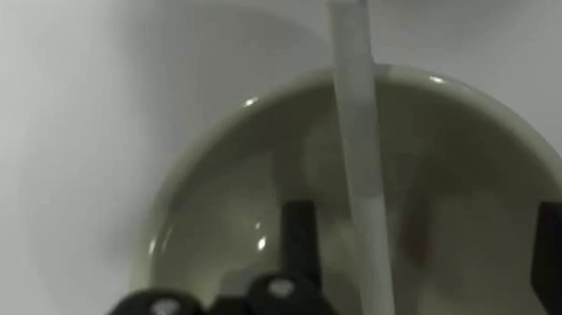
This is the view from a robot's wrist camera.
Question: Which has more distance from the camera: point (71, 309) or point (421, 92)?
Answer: It's point (71, 309).

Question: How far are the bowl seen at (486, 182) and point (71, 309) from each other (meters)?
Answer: About 0.149 m, straight-line.

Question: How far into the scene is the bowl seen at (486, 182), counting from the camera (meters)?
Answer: Approximately 0.234 m.

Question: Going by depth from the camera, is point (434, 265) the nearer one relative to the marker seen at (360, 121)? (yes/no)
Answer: no

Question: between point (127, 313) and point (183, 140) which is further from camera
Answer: Point (183, 140).

